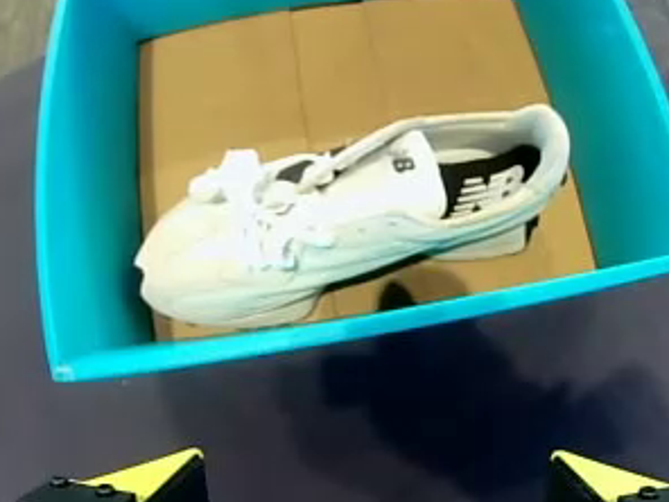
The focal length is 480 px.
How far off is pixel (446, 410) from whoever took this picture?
Estimated at 335 millimeters.
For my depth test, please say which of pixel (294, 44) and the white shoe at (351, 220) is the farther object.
The farther one is pixel (294, 44).
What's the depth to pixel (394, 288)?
Somewhere near 349 millimeters.
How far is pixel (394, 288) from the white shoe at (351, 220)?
Roughly 110 millimeters in a straight line.
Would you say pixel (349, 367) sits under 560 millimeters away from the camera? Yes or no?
yes
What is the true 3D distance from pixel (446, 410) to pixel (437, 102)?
approx 244 millimeters
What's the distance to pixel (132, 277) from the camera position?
Around 334 millimeters.
